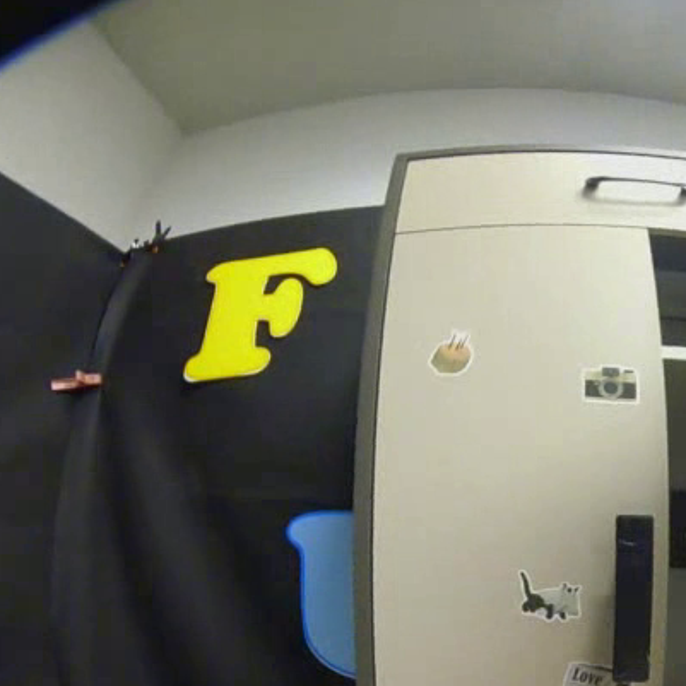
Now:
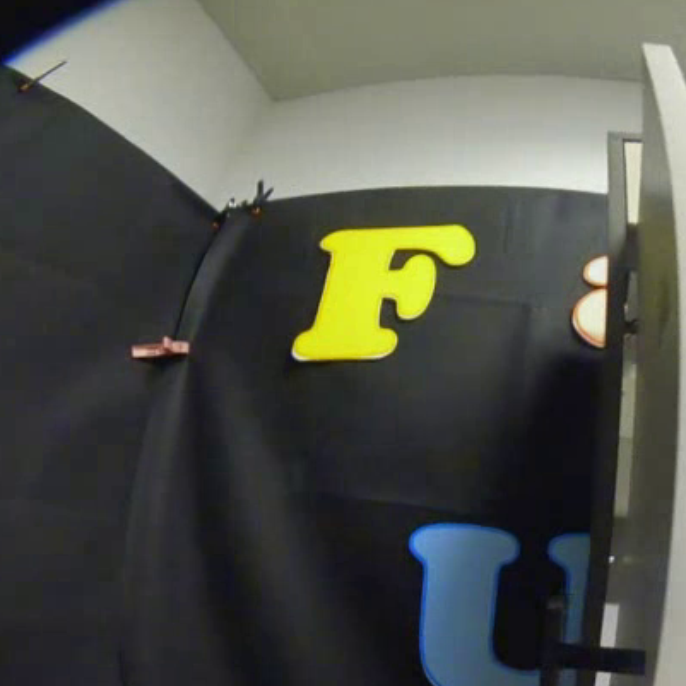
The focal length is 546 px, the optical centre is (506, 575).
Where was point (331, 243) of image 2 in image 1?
[215, 275]
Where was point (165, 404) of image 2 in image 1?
[82, 429]
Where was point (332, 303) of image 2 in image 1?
[216, 328]
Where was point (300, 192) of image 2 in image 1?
[193, 228]
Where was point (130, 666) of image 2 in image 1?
[65, 662]
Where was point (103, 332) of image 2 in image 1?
[26, 369]
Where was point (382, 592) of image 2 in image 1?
[269, 583]
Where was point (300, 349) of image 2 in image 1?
[190, 372]
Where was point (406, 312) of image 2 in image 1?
[277, 331]
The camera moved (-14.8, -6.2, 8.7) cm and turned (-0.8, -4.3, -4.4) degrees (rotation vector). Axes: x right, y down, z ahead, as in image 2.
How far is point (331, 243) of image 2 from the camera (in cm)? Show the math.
In image 1: (215, 275)
Lens distortion: too large to triangulate
Estimated depth ~ 76.7 cm
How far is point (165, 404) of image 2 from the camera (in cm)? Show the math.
In image 1: (82, 429)
Lens distortion: too large to triangulate
Estimated depth ~ 73.5 cm
